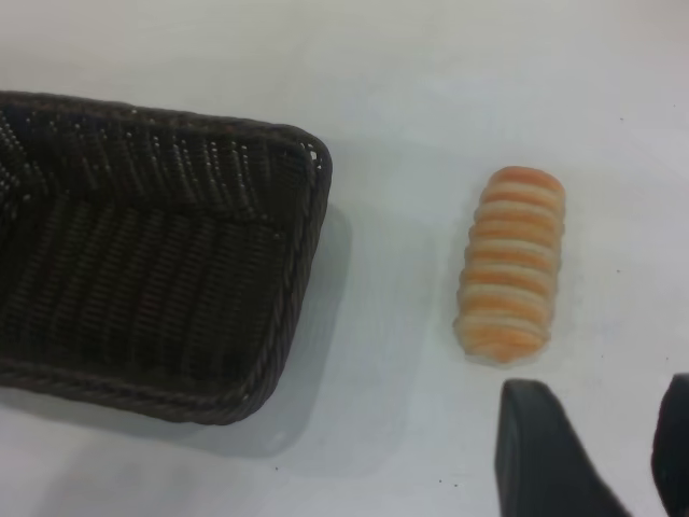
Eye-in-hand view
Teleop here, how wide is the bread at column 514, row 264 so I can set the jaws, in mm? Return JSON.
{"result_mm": 62}
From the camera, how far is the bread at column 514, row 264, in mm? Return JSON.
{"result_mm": 436}
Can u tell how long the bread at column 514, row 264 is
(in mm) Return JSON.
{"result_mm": 144}
